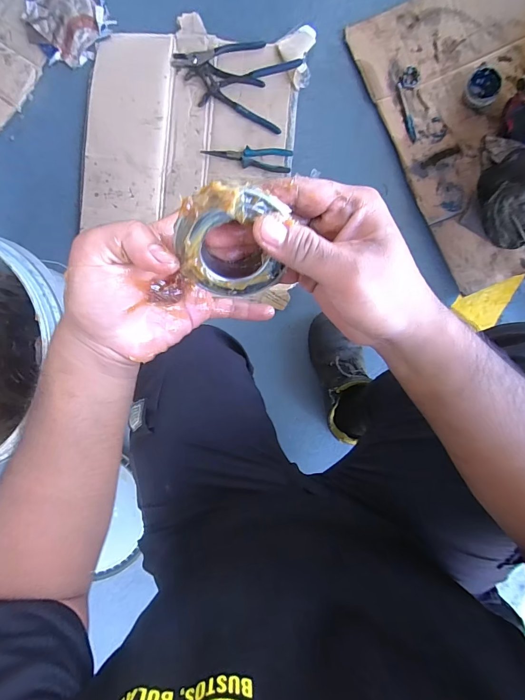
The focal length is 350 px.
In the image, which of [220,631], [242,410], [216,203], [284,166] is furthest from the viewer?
[284,166]

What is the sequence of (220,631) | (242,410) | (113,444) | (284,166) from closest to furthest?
(220,631), (113,444), (242,410), (284,166)

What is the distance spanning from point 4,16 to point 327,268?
1153 mm

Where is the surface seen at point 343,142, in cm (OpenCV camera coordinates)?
(18.5, -47.6, 79.9)

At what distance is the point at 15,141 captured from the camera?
0.80 meters

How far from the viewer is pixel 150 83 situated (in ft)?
2.58

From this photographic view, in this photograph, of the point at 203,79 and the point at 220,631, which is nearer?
the point at 220,631

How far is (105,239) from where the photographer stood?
20.2 centimetres

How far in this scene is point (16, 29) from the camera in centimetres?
80.9

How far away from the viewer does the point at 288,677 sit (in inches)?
7.57

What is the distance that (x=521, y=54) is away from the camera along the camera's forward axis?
2.620 ft

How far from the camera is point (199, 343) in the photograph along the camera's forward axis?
0.54 metres

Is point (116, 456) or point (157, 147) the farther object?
point (157, 147)

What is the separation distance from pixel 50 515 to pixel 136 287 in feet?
0.59

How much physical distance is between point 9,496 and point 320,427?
621 mm

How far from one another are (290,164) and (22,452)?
76.4 centimetres

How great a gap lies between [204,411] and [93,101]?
2.542 feet

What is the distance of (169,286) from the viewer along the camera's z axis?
0.25 m

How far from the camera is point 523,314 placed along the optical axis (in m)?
0.77

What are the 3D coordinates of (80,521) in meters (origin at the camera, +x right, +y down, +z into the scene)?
(-0.139, 0.131, 0.265)

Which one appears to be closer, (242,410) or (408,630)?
(408,630)

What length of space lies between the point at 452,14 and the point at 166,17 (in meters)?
0.67

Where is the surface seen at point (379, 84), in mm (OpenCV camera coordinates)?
(262, -594, 778)
